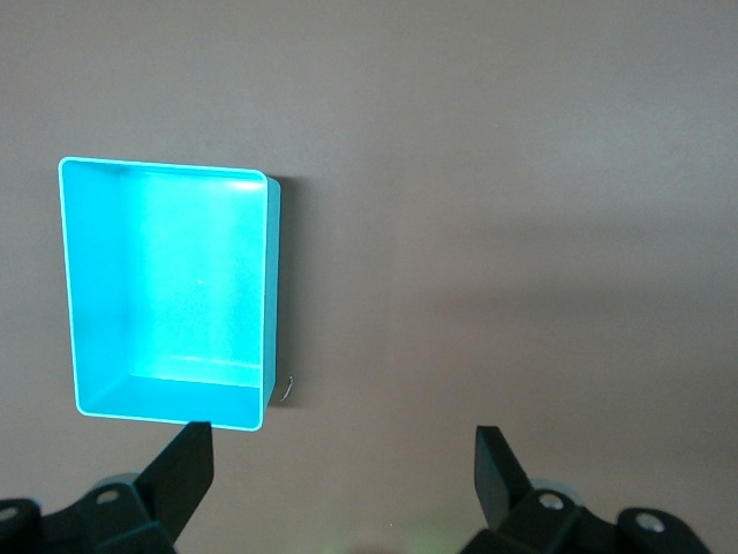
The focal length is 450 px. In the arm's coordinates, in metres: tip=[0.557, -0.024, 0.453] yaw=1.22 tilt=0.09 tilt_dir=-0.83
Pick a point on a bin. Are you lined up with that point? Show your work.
Bin: pixel (271, 290)
Spot straight below the gripper: (378, 271)
Error right in the image ≈ -0.141 m
Error up in the image ≈ -0.017 m
Image right, in the arm's axes = (cos(yaw), sin(yaw)) = (cos(1.22), sin(1.22)) = (0.344, 0.939)
Image up, in the arm's axes = (-sin(yaw), cos(yaw)) = (-0.939, 0.344)
Move = error right × image right + error up × image up = -0.141 × (0.344, 0.939) + (-0.017) × (-0.939, 0.344) = (-0.033, -0.138) m
New position = tip + move = (0.557, -0.024) + (-0.033, -0.138) = (0.524, -0.162) m
Distance to move = √((-0.033)² + (-0.138)²) = 0.142 m
Lined up (within 0.02 m)? 0.142 ≥ 0.02, so no
